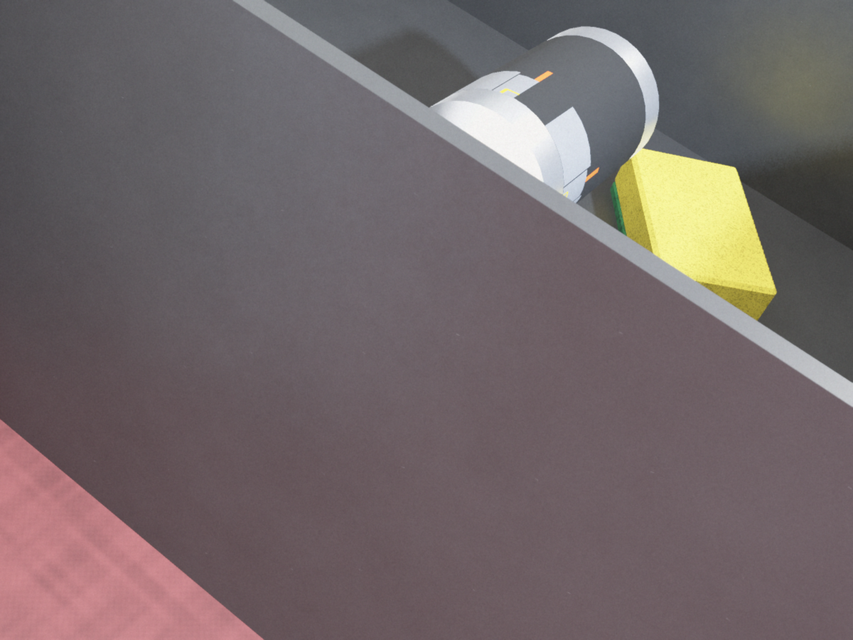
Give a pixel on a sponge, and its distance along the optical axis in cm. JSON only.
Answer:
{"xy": [695, 225], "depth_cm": 54.4}

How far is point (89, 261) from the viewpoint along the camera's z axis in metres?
0.32

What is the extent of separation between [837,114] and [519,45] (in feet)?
0.62

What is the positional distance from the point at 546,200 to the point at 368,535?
130 mm

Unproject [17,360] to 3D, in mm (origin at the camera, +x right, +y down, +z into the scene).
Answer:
(-138, 14, 378)

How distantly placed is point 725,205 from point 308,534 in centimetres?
32.2

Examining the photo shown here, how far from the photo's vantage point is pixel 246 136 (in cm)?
25.6

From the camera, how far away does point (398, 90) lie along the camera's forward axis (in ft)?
0.75

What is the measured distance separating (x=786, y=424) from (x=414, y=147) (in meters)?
0.09

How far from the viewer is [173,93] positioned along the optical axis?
0.26 meters

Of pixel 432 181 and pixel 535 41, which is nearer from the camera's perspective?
pixel 432 181

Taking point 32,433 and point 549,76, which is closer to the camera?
point 32,433

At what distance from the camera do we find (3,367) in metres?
0.39

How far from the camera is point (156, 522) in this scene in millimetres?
380

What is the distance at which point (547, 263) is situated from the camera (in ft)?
0.73

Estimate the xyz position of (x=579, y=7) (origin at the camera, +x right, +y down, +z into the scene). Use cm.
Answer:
(8.7, -17.8, 63.8)

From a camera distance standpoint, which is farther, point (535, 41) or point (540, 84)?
point (535, 41)

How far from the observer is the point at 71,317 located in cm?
34.3
